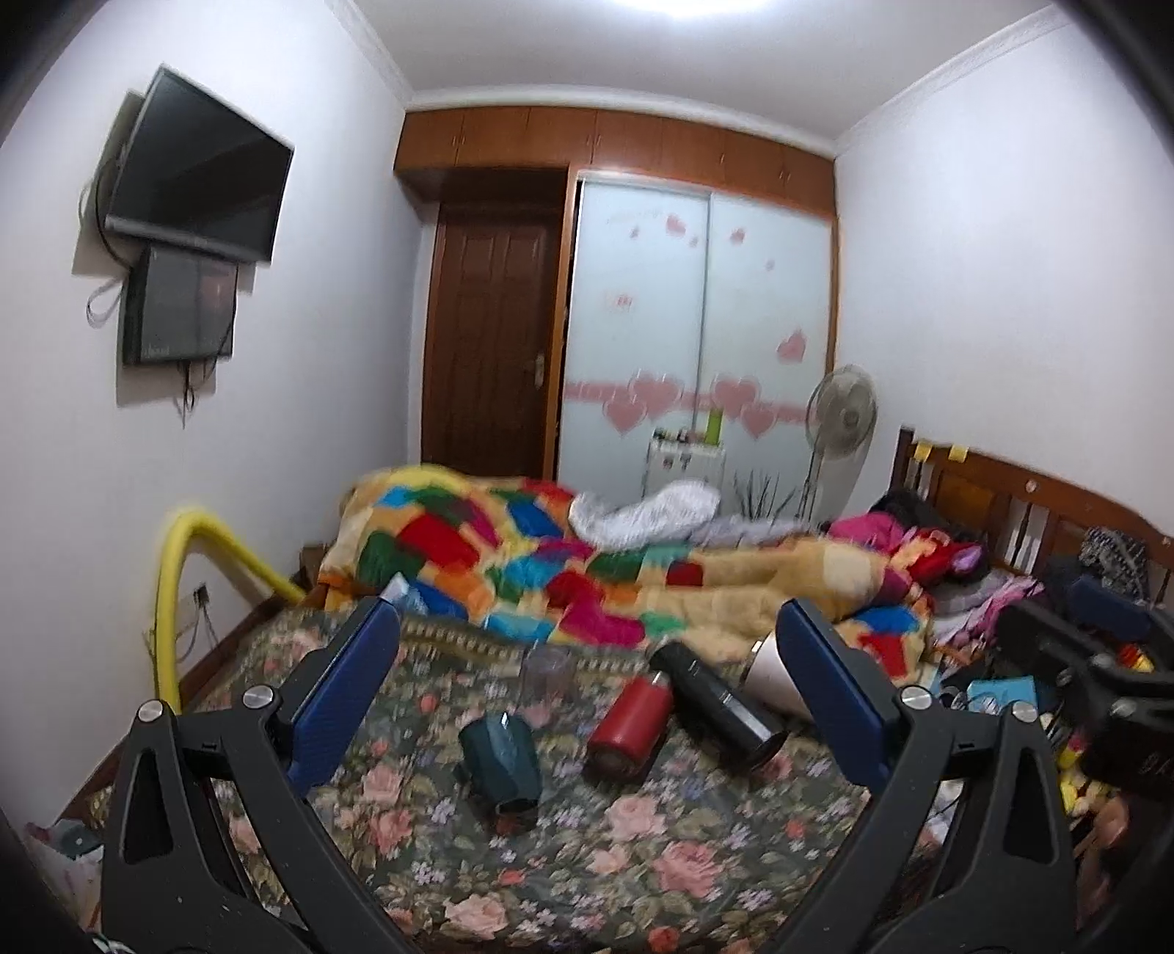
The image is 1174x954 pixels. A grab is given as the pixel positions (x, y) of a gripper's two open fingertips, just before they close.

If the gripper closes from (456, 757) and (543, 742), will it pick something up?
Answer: Yes

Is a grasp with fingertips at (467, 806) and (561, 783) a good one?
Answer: Yes

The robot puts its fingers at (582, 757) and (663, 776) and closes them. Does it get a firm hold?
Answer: No

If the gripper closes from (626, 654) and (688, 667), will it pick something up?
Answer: No

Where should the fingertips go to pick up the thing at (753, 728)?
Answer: [[601, 713], [675, 729]]

